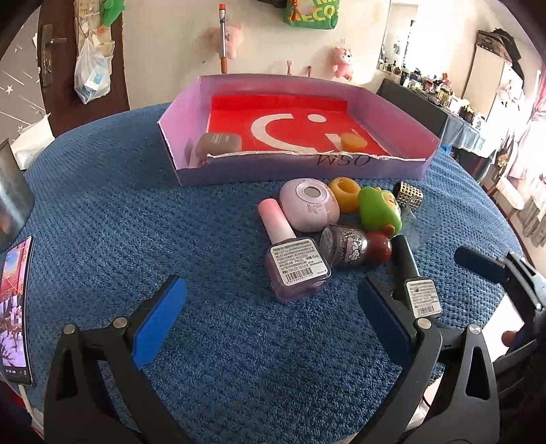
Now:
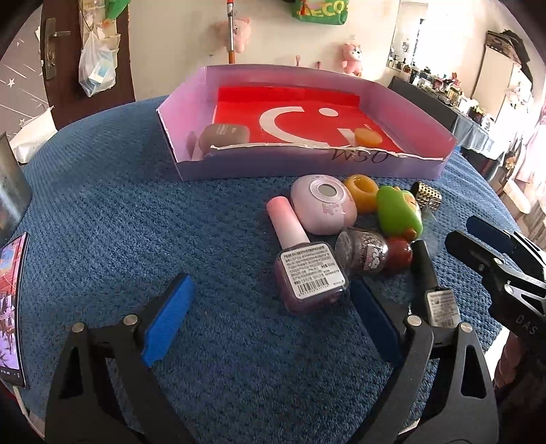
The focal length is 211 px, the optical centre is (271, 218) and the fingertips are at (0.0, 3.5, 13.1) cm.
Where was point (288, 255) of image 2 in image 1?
[276, 249]
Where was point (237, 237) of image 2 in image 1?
[232, 236]
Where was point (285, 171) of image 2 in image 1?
[275, 176]
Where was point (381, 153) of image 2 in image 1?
[363, 157]
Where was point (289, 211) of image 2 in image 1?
[278, 211]
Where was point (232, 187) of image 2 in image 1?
[227, 191]
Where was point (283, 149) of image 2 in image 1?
[272, 156]
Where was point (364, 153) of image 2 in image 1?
[346, 157]
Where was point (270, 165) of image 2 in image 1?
[261, 170]
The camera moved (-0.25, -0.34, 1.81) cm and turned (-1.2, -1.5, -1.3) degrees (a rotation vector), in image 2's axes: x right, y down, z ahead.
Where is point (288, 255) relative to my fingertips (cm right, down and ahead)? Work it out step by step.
In image 1: (276, 249)
Lens distortion: small
With the camera's turn undone = (276, 249) rotated by (1.2, 1.5, 1.3) degrees = (281, 245)
Shift in y = 245 - 255 = -10 px
Pixels from centre = 245 - 218 = 27 px
Depth = (focal length * move down - pixels from centre * move ahead) / shift = (211 * (-0.34) - 27 * 1.81) / (-10) = (-71.74 - 48.87) / (-10) = -120.61 / (-10) = 12.1 cm
Right of the camera = (x - centre x) * depth / focal length = (288 - 271) * 12.1 / 211 = 1.0 cm
Down from the camera = (y - centre y) * depth / focal length = (255 - 218) * 12.1 / 211 = 2.1 cm
From the fingertips = (right, down, depth) - fingertips = (1.0, 2.1, 12.1) - (0.0, 3.5, 13.1) = (1.0, -1.4, -1.0) cm
Between the fingers? maybe
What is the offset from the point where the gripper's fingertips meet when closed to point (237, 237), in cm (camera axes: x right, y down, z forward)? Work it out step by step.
In image 1: (232, 236)
Lens distortion: small
With the camera's turn undone = (232, 236) rotated by (1.2, 1.5, 1.3) degrees = (237, 231)
Shift in y = 231 - 237 = -6 px, too small to triangulate
Depth ≈ 14.1 cm
Right of the camera = (x - centre x) * depth / focal length = (237 - 271) * 14.1 / 211 = -2.3 cm
Down from the camera = (y - centre y) * depth / focal length = (237 - 218) * 14.1 / 211 = 1.3 cm
From the fingertips = (right, down, depth) - fingertips = (-2.3, 1.3, 14.1) - (0.0, 3.5, 13.1) = (-2.3, -2.2, 1.0) cm
Between the fingers? no
